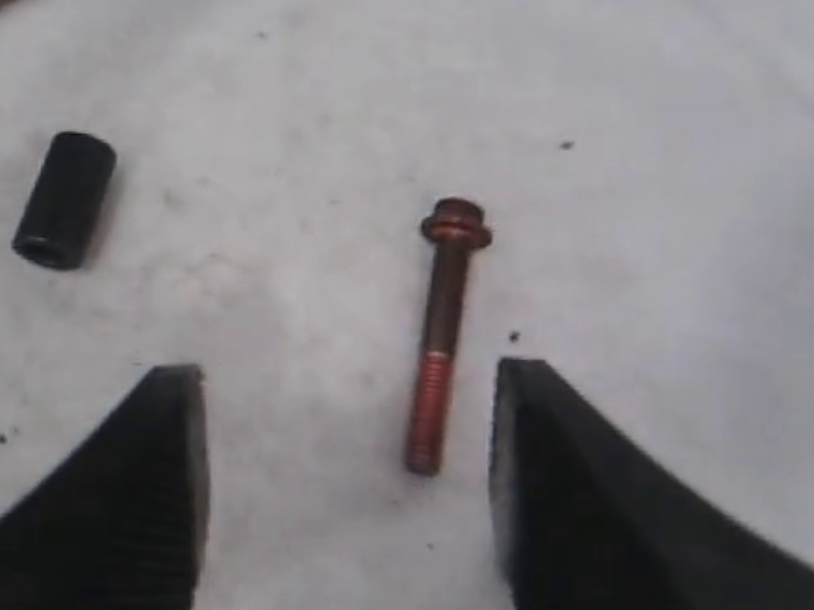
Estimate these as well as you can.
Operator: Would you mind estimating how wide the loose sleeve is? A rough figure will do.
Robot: The width of the loose sleeve is 0.02 metres.
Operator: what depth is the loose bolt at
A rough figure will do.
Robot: The range from the camera to the loose bolt is 0.25 metres.
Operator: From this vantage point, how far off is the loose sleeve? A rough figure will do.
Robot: The camera sees the loose sleeve at a depth of 0.24 metres.
